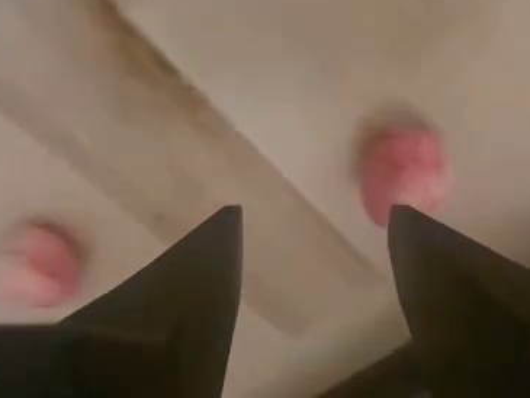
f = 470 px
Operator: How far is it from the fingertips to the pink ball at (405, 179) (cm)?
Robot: 5.6 centimeters, roughly.
